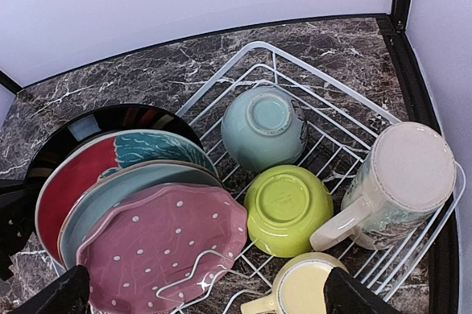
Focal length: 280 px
If this photo were rotated 90 degrees clockwise, would the grey-green plate at [118, 187] end up nearer the bottom or top? top
For the part of the red round plate at [70, 187] to be deleted by the crop, which half of the frame should be trimmed off, right or left? left
Trimming a strip off just one side edge, which side, left or right, would you crop to cut out the cream-grey mug at [407, 171] but keep the yellow mug at [303, 292]? right
If you stood opposite the camera facing the lens, which side is the grey-green plate at [118, 187] on, left or right? right
If the cream-grey mug at [407, 171] were in the middle of the frame, which direction, right or left, would the camera turn to put the yellow mug at [303, 292] there instead? left
